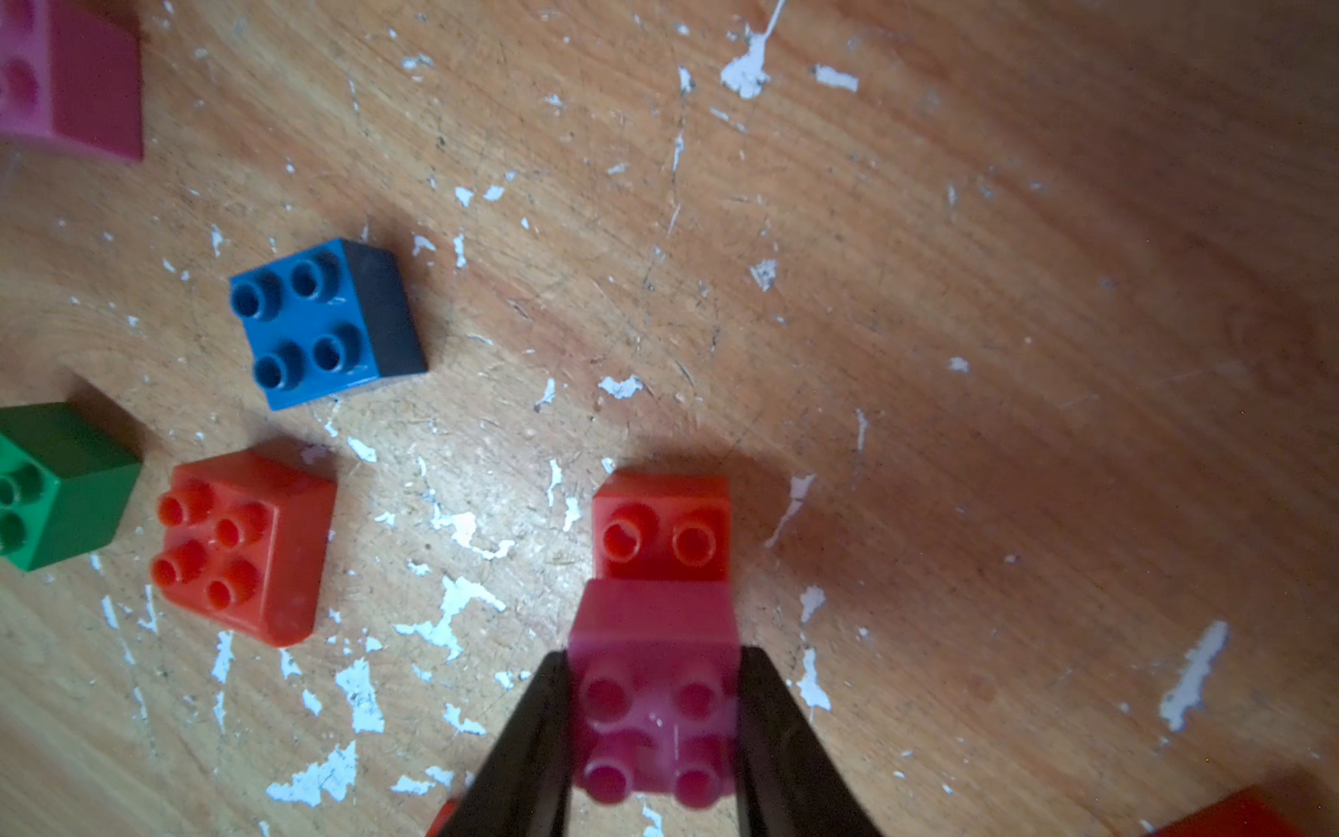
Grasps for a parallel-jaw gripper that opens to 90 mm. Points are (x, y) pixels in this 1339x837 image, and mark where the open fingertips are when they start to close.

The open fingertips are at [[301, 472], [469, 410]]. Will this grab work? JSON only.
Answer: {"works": false, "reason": "misses"}

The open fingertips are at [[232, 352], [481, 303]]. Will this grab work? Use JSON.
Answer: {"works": true}

